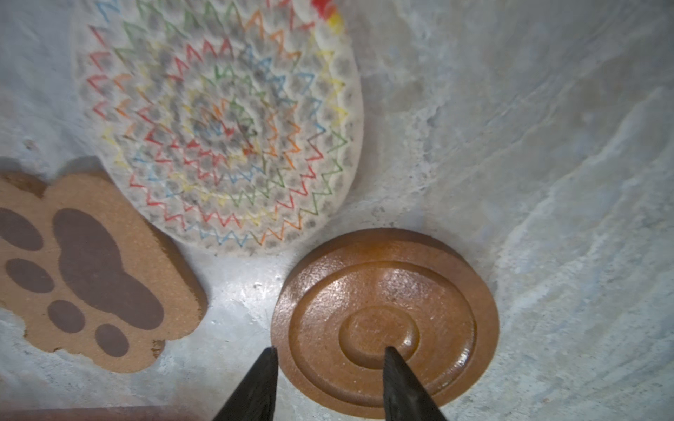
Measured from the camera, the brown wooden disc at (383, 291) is 4 in away.
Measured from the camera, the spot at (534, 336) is 5 in away.
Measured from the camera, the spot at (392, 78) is 3 in away.
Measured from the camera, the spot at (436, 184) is 4 in away.
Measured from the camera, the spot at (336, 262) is 4 in away.
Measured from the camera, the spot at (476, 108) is 3 in away.
